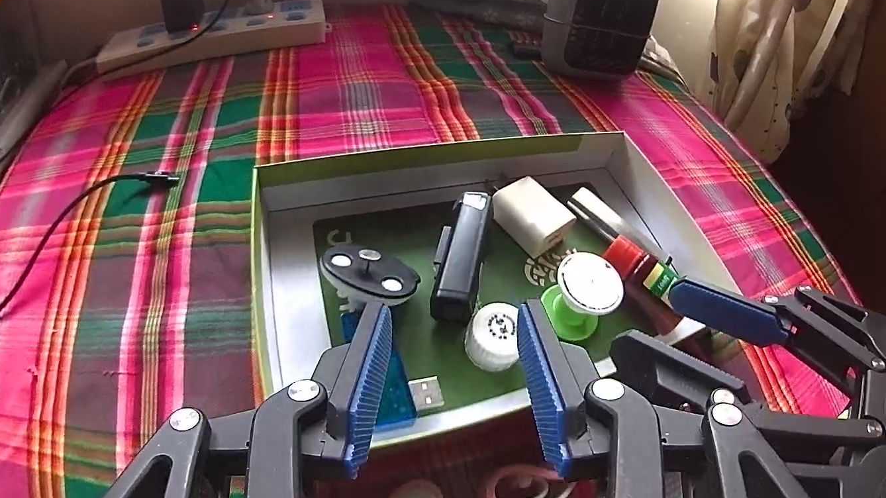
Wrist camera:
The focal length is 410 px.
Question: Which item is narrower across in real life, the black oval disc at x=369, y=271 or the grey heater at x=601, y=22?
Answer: black oval disc

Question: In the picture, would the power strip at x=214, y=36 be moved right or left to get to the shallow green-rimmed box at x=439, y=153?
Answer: right

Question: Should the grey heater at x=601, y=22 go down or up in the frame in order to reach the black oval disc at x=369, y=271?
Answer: down

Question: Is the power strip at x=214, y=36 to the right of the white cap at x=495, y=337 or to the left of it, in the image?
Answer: left

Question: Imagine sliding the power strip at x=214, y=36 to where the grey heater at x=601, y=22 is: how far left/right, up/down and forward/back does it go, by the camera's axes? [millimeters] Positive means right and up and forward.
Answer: 377, 12, 24

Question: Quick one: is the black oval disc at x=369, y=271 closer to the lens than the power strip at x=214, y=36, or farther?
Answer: closer

